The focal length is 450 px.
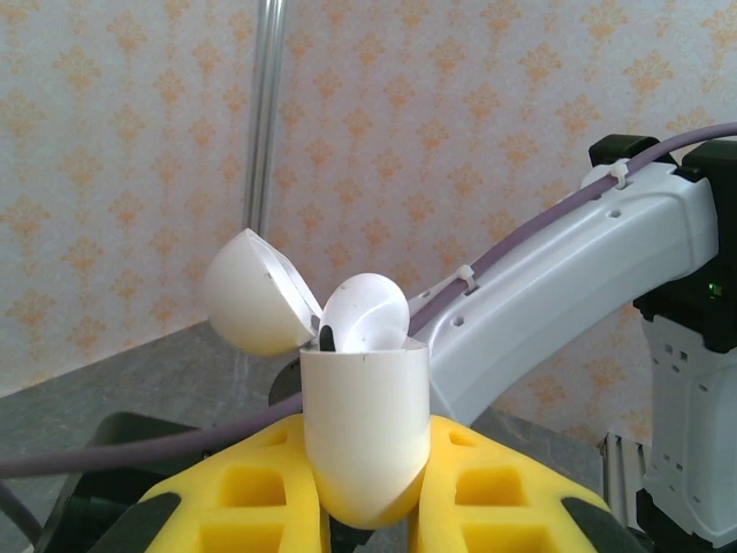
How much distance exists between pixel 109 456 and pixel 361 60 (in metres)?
0.757

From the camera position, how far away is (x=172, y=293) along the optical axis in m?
0.816

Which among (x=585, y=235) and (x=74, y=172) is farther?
(x=74, y=172)

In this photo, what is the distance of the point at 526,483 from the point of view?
0.211ft

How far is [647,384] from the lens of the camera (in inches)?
26.68

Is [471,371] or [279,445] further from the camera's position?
[471,371]

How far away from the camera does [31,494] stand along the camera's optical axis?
1.455 ft

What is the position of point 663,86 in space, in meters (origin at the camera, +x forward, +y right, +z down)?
(0.603, 0.405, -0.256)

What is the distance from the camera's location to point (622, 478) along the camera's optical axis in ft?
2.007

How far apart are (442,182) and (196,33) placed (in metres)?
0.460

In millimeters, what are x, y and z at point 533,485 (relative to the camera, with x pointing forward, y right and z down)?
(64, 24, 29)

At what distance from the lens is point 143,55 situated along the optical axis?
0.646m

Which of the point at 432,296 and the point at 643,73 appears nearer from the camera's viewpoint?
the point at 432,296

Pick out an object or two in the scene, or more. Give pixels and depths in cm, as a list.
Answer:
- open white rounded charging case (363,403): 6.6 cm

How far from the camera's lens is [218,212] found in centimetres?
86.3

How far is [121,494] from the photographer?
0.597 feet

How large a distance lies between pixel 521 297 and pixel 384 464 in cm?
15.8

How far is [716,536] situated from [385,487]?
1.339 feet
